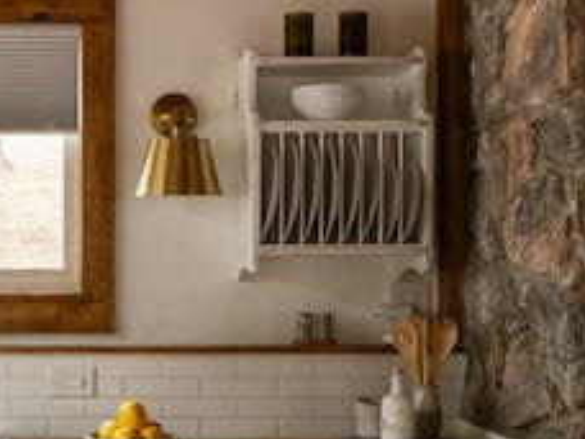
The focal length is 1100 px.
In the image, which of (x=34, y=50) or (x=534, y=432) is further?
(x=34, y=50)

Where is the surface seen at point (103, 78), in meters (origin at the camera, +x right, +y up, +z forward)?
(-0.57, 0.43, 3.28)

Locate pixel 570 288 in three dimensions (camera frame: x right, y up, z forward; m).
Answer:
(0.62, -0.16, 2.52)

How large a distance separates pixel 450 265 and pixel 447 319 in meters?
0.16

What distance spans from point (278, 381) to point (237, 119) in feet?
2.62

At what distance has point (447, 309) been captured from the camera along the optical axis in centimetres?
330

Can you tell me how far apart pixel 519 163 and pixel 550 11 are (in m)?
0.41

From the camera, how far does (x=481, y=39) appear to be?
10.3 ft

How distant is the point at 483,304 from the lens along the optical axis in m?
3.13

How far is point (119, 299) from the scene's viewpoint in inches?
129

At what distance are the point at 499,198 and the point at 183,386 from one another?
1.06m

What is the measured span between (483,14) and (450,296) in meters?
0.83

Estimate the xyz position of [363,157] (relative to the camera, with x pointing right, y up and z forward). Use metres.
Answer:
(0.20, 0.17, 3.14)

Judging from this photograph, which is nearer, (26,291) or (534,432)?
(534,432)

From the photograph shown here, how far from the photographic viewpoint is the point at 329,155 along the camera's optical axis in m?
3.14

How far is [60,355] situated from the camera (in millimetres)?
3200

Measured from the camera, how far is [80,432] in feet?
10.5

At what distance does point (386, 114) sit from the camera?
11.0 feet

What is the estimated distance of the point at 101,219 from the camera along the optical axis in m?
3.27

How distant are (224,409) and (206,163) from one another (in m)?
0.73
